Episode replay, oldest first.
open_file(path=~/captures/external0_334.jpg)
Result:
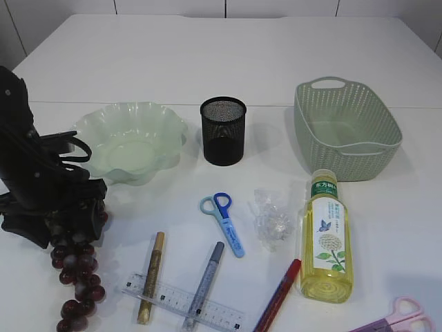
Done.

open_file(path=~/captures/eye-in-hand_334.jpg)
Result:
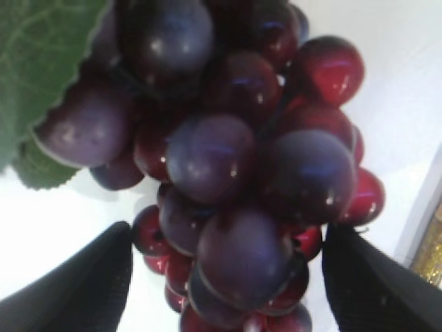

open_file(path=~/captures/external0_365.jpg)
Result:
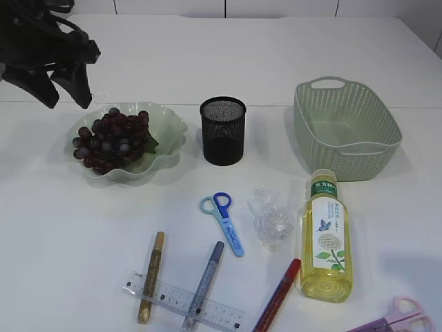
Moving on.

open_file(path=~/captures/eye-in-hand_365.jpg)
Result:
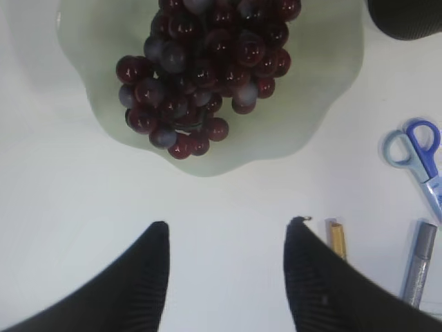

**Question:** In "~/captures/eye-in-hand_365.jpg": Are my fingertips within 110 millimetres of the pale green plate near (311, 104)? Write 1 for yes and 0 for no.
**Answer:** 0

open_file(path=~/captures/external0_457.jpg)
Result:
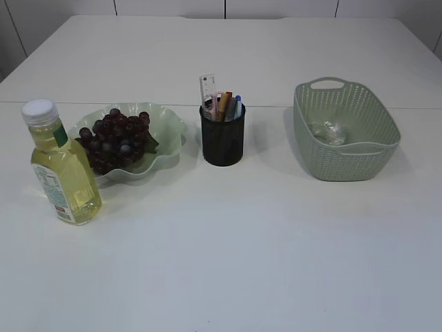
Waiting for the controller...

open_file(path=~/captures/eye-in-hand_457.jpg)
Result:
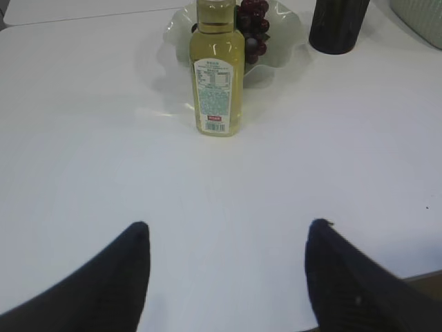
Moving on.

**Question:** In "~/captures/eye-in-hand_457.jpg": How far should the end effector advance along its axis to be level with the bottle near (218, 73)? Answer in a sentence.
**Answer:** The along-axis distance from the fingertips to the bottle near (218, 73) works out to 285 millimetres.

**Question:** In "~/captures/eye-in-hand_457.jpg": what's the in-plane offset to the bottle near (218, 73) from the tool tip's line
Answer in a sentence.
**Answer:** The sideways and vertical offset from the gripper's axis to the bottle near (218, 73) is 7 millimetres to the left and 22 millimetres up.

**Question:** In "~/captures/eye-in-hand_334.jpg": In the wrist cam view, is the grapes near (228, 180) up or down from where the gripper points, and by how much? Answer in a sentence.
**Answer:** In the end effector frame, the vertical misalignment between the approach axis and the grapes near (228, 180) is 44 millimetres up.

